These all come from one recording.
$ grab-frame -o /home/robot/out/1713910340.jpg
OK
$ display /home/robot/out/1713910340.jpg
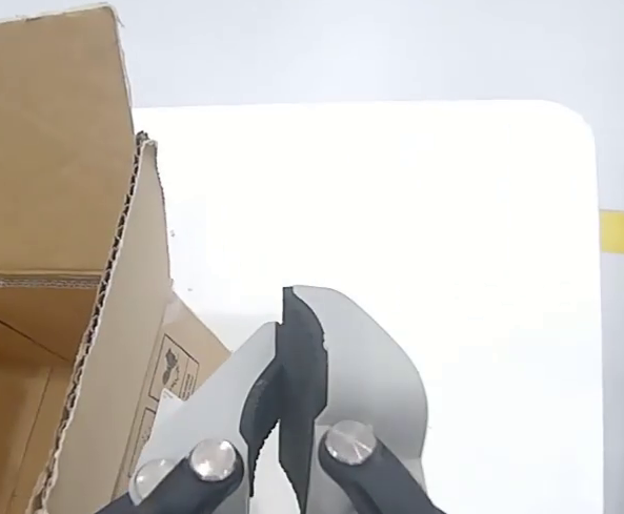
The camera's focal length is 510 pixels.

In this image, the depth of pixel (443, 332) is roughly 379 millimeters.
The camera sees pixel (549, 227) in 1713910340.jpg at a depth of 406 millimeters.
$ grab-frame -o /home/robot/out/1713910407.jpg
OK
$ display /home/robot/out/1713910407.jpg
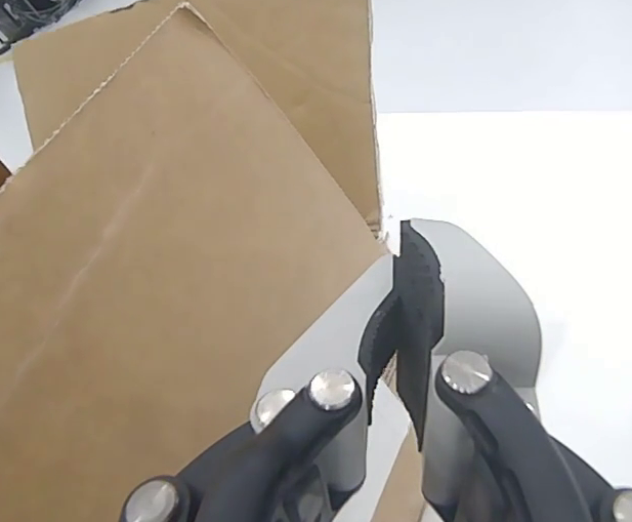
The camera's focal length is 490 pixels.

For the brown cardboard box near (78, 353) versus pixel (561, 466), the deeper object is the brown cardboard box near (78, 353).
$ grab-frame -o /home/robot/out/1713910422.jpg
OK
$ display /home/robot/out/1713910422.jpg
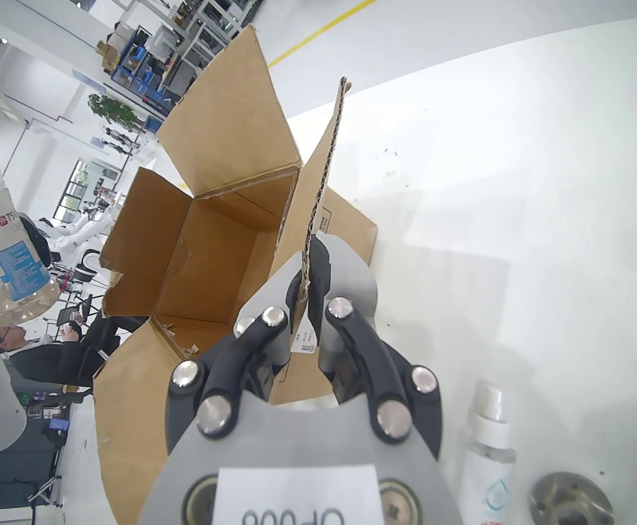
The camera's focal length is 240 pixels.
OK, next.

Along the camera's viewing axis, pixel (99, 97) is 4610 millimeters out.
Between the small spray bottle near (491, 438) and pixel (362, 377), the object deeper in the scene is the small spray bottle near (491, 438).
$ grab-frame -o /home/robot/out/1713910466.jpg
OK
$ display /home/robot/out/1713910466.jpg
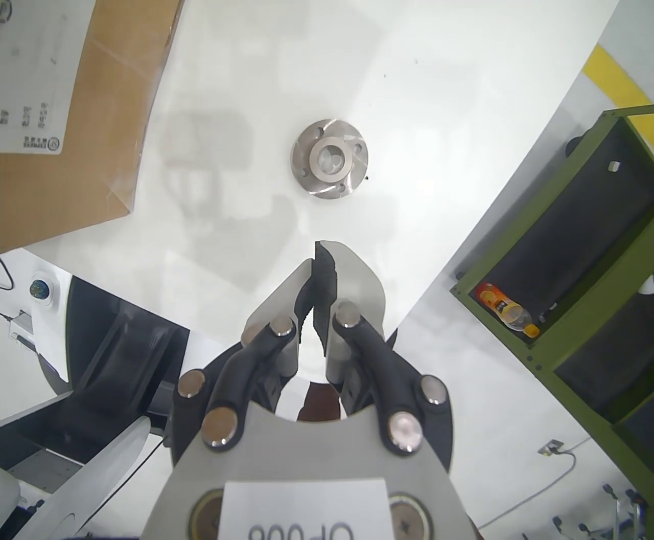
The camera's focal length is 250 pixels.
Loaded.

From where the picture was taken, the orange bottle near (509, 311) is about 648 millimeters away.
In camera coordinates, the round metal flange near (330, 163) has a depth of 188 millimeters.
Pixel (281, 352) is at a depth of 83 millimeters.
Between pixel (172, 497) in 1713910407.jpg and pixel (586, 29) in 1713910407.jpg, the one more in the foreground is pixel (172, 497) in 1713910407.jpg.
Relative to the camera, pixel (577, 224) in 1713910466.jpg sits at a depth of 664 millimeters.
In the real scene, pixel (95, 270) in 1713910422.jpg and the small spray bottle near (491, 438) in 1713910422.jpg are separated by 2503 millimeters, point to point.
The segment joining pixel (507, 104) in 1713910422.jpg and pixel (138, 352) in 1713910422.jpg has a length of 554 millimeters.
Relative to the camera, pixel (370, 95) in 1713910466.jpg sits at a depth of 170 millimeters.
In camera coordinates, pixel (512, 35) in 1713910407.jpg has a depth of 1631 millimeters.
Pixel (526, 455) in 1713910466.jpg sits 1195 millimeters from the camera.
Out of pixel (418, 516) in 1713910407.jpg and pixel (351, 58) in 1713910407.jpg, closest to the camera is pixel (351, 58) in 1713910407.jpg.
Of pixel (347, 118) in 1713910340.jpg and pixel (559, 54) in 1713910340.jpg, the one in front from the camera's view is pixel (347, 118) in 1713910340.jpg.
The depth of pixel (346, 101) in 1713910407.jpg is 217 millimeters.
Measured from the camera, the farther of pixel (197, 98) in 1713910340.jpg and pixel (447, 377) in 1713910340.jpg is pixel (197, 98) in 1713910340.jpg.
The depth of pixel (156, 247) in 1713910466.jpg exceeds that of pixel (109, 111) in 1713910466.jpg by 78 millimeters.
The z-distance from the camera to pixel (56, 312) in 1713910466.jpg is 562 millimeters.
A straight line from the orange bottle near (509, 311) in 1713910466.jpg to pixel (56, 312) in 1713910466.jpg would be 1168 millimeters long.
